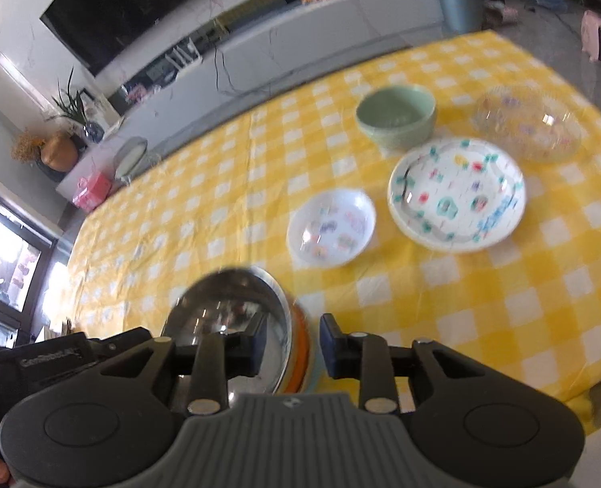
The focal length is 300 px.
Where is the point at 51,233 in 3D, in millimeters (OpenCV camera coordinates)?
(-2291, -112, 2069)

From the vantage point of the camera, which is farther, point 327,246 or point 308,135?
point 308,135

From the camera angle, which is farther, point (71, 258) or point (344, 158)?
point (71, 258)

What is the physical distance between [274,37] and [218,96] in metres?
0.493

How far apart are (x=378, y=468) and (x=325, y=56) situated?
1806mm

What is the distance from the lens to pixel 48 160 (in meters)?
1.736

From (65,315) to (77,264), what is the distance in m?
0.150

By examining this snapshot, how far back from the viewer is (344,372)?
9.1cm

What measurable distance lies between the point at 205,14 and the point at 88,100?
1.092m

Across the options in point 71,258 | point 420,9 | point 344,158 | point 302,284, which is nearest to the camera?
point 302,284

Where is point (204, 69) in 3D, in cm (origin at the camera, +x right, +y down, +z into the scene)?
(-54.5, -100.7, 146.1)

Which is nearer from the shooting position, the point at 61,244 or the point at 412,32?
the point at 412,32

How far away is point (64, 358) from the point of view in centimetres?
11.6

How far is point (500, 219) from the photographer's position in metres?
0.240

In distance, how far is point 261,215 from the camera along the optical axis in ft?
1.280

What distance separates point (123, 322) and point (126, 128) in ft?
5.934

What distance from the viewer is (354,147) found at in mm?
382

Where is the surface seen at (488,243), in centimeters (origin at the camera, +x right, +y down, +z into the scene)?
(16.8, -0.1, 23.1)

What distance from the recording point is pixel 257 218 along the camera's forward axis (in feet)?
1.278

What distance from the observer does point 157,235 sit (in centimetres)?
48.3

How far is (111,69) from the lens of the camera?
1.521 meters

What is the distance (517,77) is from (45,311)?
291.4 cm

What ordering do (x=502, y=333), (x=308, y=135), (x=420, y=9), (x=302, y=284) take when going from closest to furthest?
(x=502, y=333), (x=302, y=284), (x=308, y=135), (x=420, y=9)
